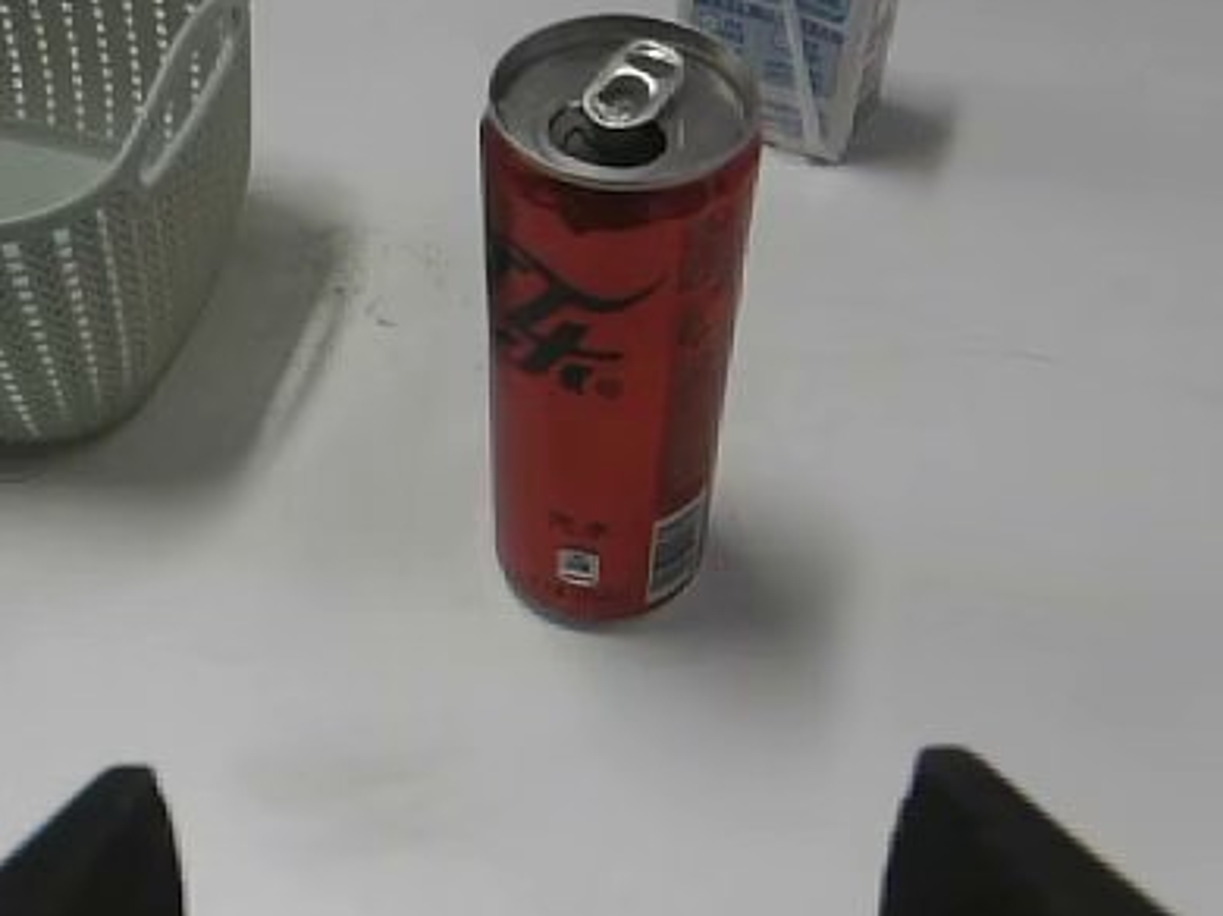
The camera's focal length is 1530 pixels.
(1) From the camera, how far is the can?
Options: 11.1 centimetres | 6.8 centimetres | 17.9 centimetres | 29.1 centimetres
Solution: 29.1 centimetres
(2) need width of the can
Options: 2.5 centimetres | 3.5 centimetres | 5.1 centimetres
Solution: 5.1 centimetres
